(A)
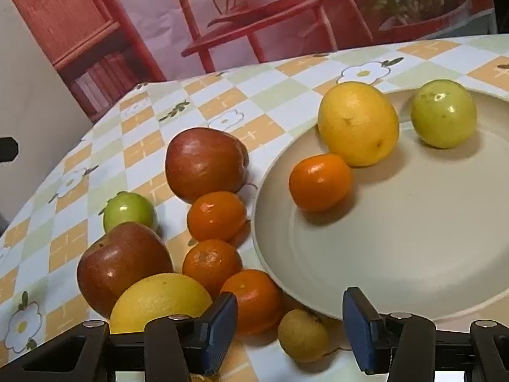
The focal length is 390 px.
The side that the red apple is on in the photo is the left.
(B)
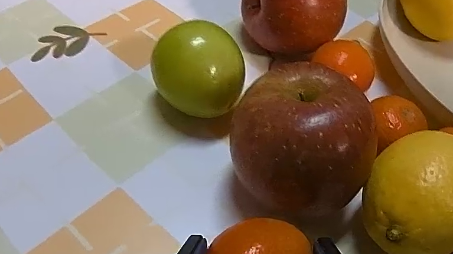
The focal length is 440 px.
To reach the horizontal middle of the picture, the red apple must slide left.
